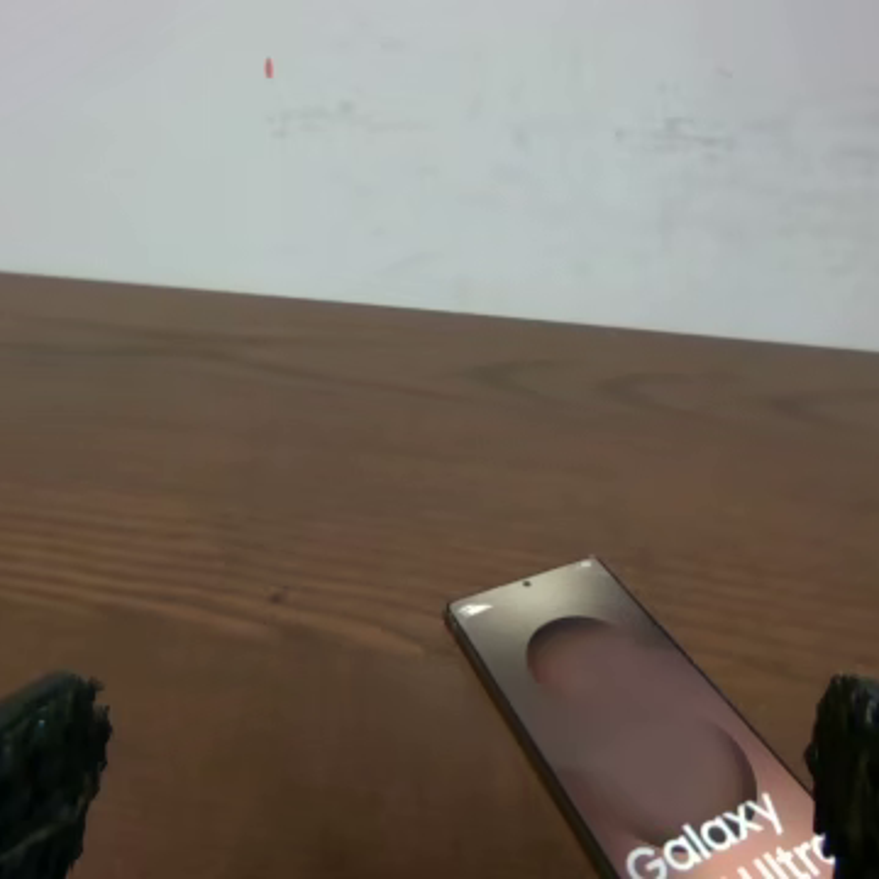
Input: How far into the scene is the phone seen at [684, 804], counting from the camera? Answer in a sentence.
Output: I'd say 26.0 cm.
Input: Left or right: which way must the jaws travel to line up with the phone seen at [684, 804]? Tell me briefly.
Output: Right, that's it.
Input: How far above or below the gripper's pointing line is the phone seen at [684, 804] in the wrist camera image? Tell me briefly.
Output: Around 15.0 cm down, I think.
